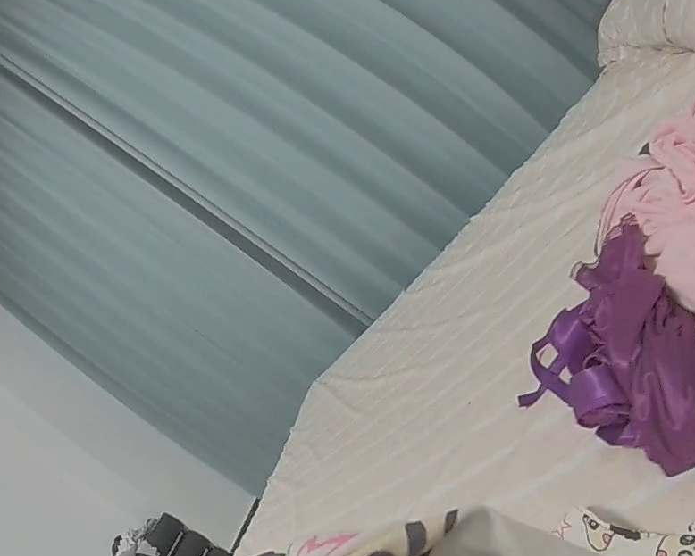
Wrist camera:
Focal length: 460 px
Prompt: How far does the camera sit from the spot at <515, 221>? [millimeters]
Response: About 1043 mm

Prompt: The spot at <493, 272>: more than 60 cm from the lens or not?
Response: Yep

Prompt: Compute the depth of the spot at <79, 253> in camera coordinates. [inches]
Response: About 85.9 in

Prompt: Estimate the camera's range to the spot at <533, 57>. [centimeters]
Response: About 139.4 cm

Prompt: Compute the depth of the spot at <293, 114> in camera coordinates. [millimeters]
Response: About 1652 mm

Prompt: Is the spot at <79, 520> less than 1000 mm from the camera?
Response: Nope

